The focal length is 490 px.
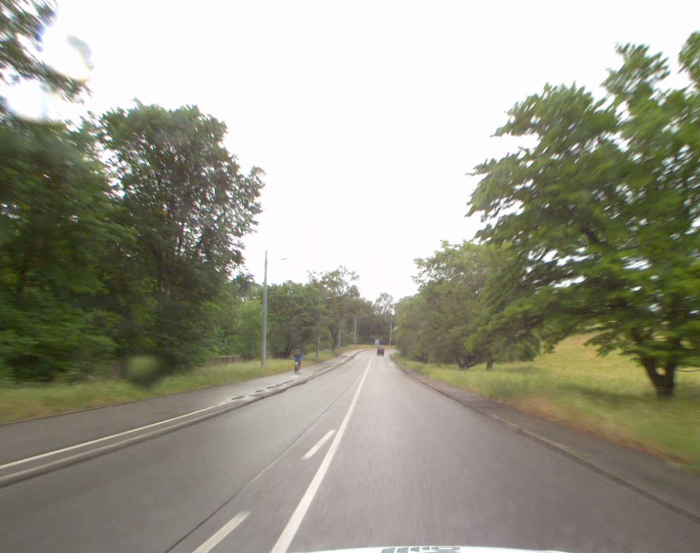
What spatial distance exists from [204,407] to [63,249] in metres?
9.89

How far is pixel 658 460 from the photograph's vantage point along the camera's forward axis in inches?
247

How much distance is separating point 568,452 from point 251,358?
42.5 meters

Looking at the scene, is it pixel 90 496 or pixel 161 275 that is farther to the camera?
pixel 161 275

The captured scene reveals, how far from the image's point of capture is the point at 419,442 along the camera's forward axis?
28.5 feet

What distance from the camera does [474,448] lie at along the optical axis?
7932mm

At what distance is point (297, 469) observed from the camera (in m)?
6.84

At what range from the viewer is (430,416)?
1288cm

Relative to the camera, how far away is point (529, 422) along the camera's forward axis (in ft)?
34.6

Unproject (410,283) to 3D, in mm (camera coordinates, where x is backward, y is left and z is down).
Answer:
(-51532, -6593, 741)

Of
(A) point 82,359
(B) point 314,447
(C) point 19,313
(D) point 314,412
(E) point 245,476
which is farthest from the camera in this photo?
(A) point 82,359

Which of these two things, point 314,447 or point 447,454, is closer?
point 447,454

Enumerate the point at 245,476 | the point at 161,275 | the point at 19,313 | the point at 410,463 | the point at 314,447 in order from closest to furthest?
the point at 245,476, the point at 410,463, the point at 314,447, the point at 19,313, the point at 161,275

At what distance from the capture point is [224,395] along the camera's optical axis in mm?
19109

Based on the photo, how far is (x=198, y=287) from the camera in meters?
27.6

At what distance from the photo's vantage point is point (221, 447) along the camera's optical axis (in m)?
8.78

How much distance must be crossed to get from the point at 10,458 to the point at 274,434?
4313 mm

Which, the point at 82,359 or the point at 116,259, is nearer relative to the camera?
the point at 82,359

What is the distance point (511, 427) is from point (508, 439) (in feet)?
4.70

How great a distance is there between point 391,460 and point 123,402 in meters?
10.5

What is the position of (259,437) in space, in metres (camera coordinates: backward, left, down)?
(-9.92, 1.80, 3.23)

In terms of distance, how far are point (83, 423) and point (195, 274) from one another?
636 inches

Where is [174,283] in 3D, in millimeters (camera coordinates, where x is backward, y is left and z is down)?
(-28733, 9402, 551)
